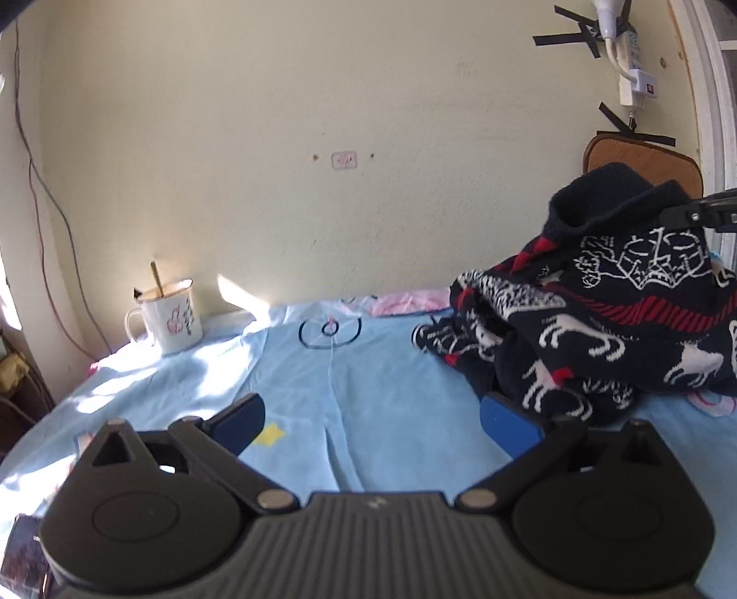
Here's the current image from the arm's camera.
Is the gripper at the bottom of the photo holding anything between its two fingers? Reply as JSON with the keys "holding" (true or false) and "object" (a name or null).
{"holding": false, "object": null}
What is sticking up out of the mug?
A thin brown stick-like object is standing in the mug.
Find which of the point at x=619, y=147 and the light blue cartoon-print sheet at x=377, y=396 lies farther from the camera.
The point at x=619, y=147.
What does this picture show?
An open two-fingered gripper faces a surface covered by a light blue sheet, with a dark patterned knitted garment on the right, a white mug on the left and a pale wall behind.
